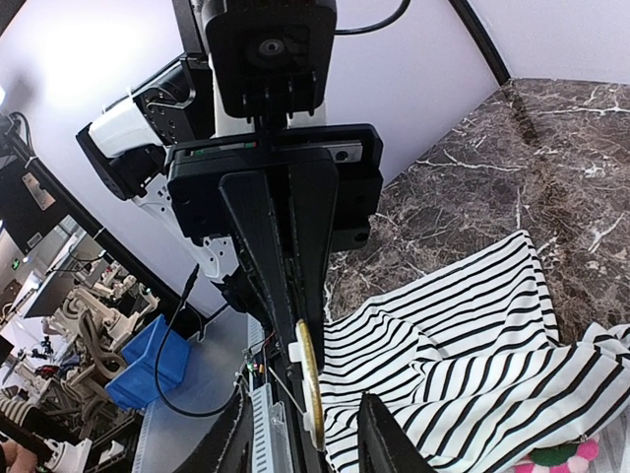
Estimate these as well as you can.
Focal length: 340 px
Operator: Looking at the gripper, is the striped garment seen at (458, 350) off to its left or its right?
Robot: right
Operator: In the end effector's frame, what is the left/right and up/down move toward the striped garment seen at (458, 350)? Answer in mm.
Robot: right 159 millimeters, down 156 millimeters
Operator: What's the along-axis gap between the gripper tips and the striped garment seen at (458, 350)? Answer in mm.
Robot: about 173 millimeters
